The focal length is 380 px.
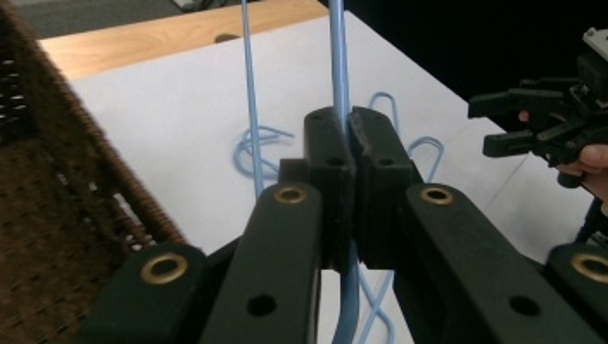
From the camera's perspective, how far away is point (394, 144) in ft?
0.313

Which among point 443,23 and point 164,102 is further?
point 443,23

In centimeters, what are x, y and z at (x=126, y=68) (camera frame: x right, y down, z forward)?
(-19.8, -11.6, 42.6)

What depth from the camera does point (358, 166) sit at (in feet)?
0.311

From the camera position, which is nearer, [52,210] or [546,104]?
[52,210]

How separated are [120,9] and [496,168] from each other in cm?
163.7

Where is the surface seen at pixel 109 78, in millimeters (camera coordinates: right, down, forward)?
(-208, -100, 408)

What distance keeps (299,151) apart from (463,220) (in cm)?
35.4

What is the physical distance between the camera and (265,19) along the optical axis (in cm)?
61.9

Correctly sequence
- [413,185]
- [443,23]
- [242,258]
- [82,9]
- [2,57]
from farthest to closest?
1. [82,9]
2. [443,23]
3. [2,57]
4. [413,185]
5. [242,258]

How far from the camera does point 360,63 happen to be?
0.580 meters

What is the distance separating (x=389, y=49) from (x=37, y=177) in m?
0.533

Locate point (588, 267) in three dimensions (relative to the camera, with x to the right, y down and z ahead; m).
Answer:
(0.047, 0.016, 0.060)

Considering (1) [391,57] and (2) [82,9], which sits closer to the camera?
(1) [391,57]

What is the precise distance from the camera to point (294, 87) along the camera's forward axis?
49.4 cm

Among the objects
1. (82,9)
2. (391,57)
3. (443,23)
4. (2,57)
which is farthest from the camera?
(82,9)

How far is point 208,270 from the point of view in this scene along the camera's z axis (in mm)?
65

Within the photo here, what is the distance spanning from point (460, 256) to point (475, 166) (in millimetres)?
483

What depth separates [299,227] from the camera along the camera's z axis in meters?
0.070

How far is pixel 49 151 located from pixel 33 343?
15.6cm

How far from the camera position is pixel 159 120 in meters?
0.392

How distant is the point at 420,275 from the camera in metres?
0.076

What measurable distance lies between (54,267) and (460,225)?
0.297m
